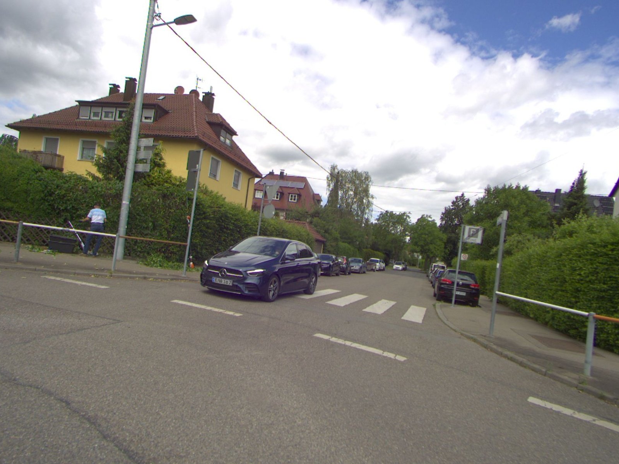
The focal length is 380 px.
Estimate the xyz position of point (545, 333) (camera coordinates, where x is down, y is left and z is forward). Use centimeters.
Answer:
(255, -611, 1021)

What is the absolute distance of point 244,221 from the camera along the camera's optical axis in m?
18.1

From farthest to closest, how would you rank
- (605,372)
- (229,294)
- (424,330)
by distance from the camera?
(229,294), (424,330), (605,372)

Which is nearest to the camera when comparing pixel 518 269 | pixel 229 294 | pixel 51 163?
pixel 229 294

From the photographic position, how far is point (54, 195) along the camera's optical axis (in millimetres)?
11801

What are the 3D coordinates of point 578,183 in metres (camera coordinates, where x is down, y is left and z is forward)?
(-3.23, -18.79, 27.86)

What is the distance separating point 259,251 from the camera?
36.1ft

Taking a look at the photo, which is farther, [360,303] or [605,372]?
[360,303]

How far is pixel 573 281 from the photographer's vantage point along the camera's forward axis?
9.72m

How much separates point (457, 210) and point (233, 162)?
61.7 metres

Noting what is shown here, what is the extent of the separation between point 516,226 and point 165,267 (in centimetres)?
3439

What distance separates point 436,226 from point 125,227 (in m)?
71.8

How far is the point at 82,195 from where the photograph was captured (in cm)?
1205

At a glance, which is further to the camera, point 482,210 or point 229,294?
point 482,210

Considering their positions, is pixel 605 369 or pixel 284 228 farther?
pixel 284 228

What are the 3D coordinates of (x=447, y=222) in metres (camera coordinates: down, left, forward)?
(-1.76, -28.33, 80.46)

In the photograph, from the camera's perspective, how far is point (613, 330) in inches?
332

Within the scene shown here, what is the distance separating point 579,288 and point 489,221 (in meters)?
31.7

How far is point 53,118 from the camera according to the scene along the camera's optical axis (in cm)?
2768

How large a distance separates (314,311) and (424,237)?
69889mm

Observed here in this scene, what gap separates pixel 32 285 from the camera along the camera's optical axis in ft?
22.1

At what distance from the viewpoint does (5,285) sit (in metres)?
6.50

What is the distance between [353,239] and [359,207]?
11.1 m
